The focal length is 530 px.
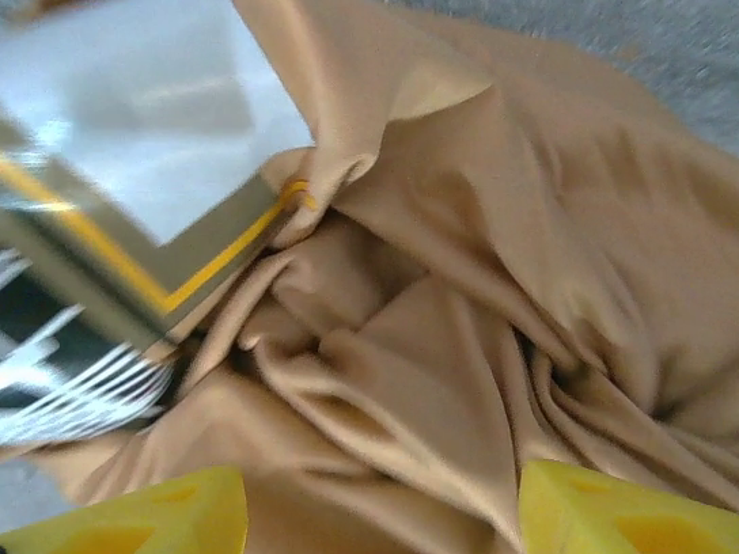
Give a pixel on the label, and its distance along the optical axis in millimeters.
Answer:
[132,140], 100 millimeters

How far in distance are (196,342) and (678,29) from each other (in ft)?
0.576

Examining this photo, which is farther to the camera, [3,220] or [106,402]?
[106,402]

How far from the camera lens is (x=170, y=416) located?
5.57 inches

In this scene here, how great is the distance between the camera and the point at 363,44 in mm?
105

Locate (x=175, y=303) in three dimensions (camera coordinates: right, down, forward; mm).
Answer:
(-43, 6, 119)

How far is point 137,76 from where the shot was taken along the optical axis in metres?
0.096

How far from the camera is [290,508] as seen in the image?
0.134 meters

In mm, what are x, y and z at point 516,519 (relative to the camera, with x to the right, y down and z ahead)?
(31, 51, 110)

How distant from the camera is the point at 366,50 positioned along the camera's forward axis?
4.14 inches

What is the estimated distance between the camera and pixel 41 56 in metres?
0.090

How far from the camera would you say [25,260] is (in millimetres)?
99

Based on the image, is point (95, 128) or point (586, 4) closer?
point (95, 128)

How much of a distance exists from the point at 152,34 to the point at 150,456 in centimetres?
10.7

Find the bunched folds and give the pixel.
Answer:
(402, 371)

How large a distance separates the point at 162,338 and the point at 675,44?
177 mm

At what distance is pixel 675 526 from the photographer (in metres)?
0.069

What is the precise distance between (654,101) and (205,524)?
6.88 inches
